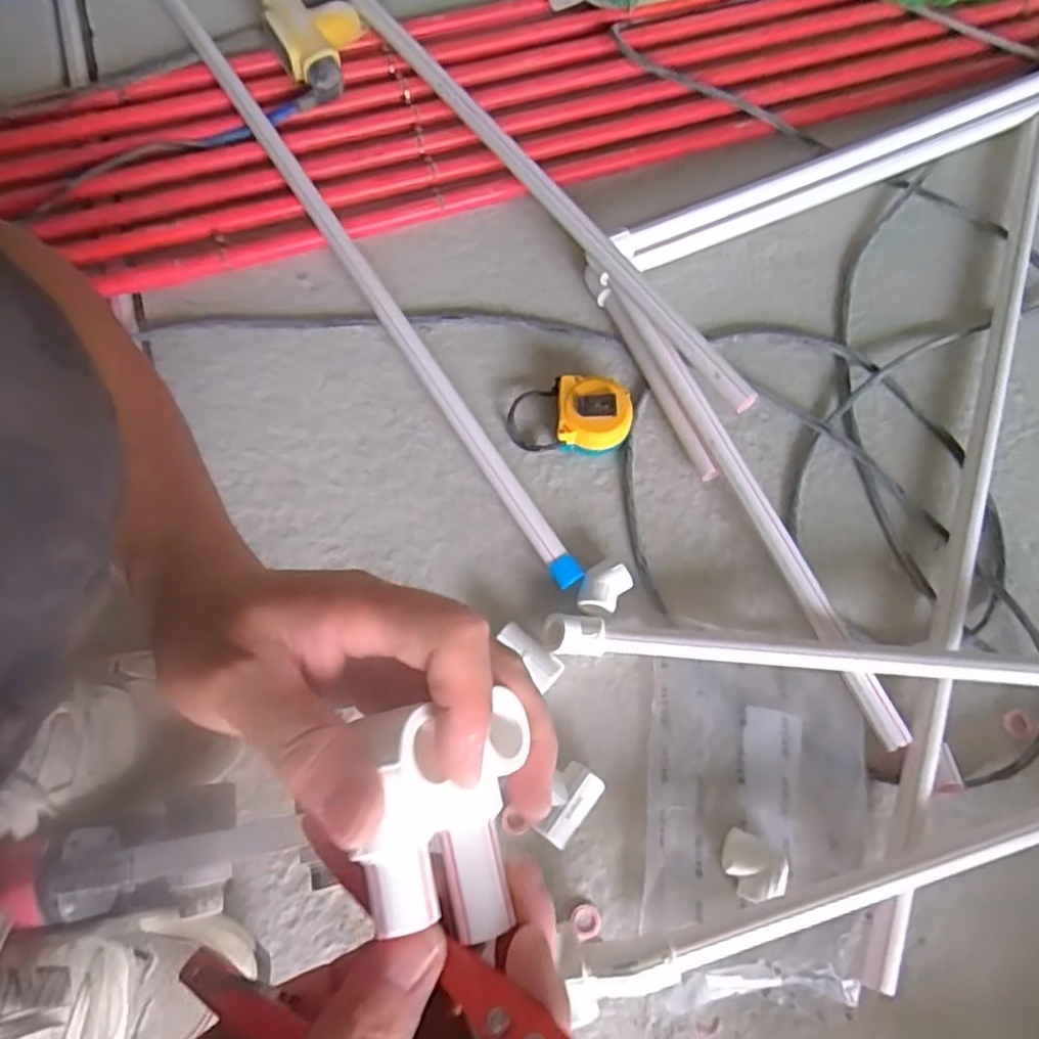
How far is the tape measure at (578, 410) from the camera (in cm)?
59.4
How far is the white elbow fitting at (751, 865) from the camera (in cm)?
47.8
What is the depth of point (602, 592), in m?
0.532
